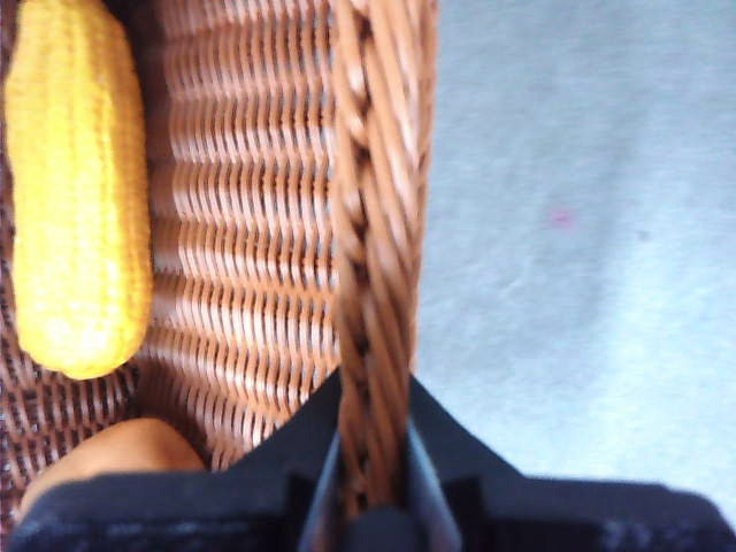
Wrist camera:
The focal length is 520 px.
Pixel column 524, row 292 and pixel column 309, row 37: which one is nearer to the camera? Pixel column 309, row 37.
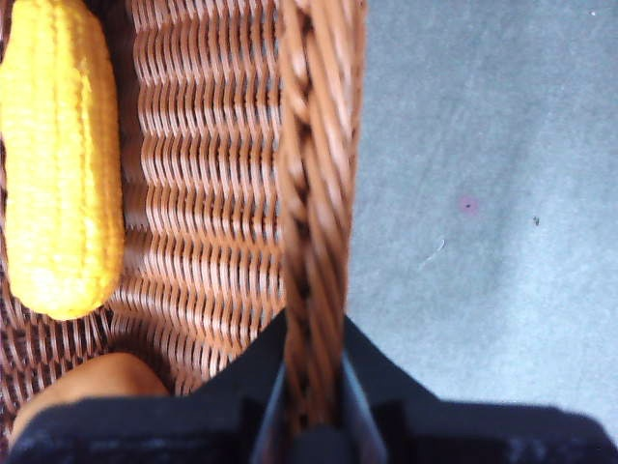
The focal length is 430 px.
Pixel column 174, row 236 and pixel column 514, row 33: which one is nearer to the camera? Pixel column 174, row 236.
